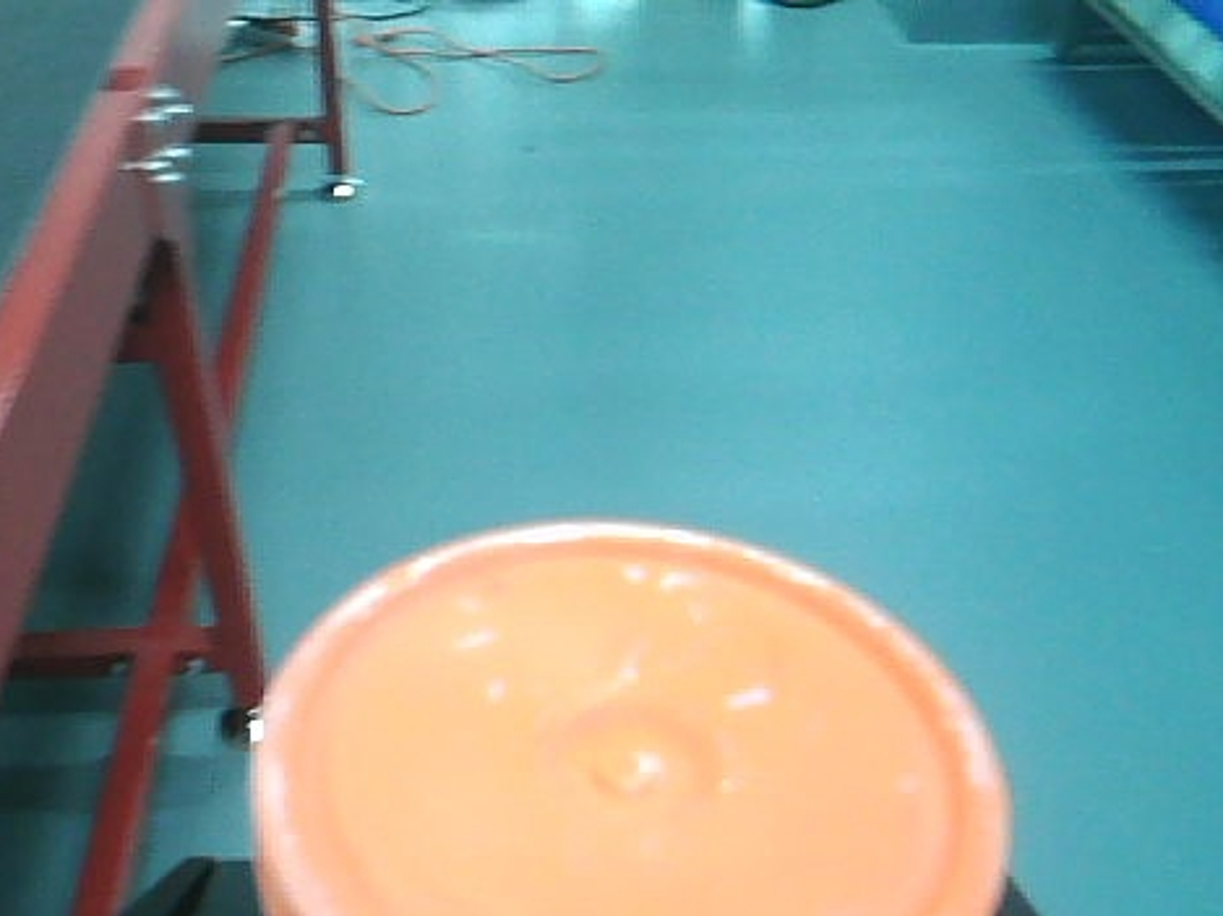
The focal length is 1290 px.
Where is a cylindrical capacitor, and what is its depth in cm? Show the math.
Position in the image: (624, 781)
Endpoints: (259, 888), (1002, 888)
Size in pixels = 1002 - 259 = 743 px
Physical size ≈ 5.0 cm
Depth = focal length · physical size / size in pixels = 1290 · 5.0 / 743 = 8.7 cm
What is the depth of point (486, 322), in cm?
215.2
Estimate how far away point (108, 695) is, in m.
1.578
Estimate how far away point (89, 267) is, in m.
0.900
